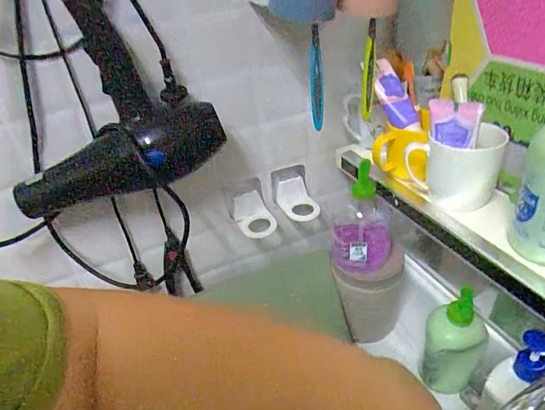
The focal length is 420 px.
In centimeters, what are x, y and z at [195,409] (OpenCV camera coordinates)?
(-5.6, 14.7, 30.0)

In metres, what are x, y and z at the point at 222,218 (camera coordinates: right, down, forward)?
(-0.077, 0.021, 0.632)

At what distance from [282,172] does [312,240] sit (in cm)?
15.8

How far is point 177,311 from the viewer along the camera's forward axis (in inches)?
12.12

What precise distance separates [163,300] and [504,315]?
0.523 metres

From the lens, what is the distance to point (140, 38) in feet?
1.531

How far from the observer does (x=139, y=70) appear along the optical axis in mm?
501

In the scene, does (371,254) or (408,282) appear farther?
(408,282)

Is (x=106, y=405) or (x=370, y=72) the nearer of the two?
(x=106, y=405)

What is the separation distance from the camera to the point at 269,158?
2.031 ft

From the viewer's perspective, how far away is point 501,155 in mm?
430

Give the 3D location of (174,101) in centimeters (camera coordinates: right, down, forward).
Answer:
(-11.7, -12.3, 49.4)

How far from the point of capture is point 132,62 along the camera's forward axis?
1.623 ft

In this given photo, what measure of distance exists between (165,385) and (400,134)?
1.257 feet

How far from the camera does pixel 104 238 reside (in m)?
0.568

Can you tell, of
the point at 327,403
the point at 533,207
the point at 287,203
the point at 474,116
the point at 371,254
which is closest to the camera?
the point at 327,403

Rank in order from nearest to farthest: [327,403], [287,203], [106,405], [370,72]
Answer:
[106,405] < [327,403] < [370,72] < [287,203]

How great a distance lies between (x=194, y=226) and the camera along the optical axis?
62.8 cm

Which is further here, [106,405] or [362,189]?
[362,189]

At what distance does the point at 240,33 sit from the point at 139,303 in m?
0.405

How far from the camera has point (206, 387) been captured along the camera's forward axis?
0.997 feet

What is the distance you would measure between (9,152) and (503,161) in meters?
0.544

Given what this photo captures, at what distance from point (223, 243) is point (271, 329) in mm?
355
